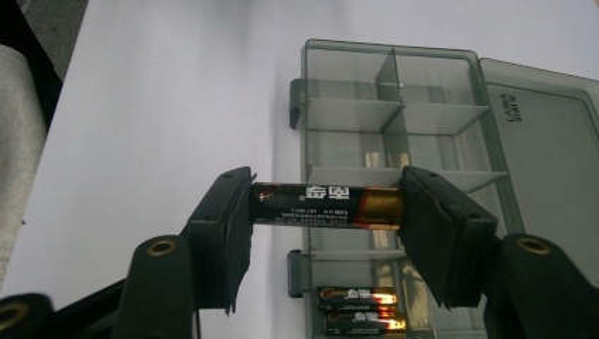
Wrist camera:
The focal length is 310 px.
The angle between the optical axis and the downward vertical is 21°.
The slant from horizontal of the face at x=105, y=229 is 0°.
